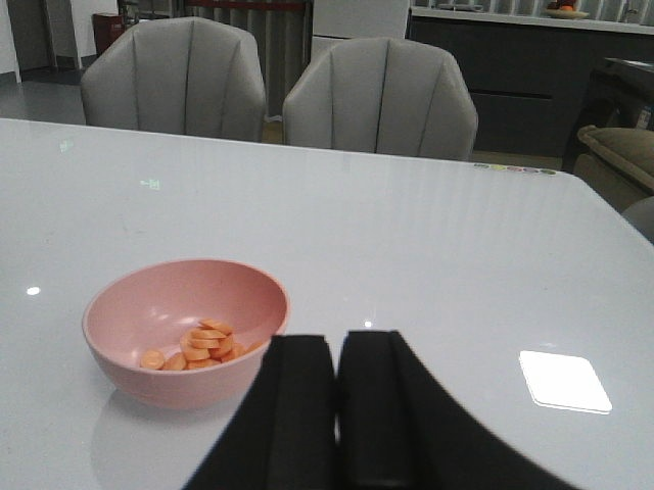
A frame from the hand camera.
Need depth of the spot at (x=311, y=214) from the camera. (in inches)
The spot at (x=311, y=214) sits about 25.5 in away.
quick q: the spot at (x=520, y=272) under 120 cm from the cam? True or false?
true
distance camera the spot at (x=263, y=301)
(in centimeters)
Around 39.4 cm.
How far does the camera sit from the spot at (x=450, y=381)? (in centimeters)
Close to 38.4 cm.
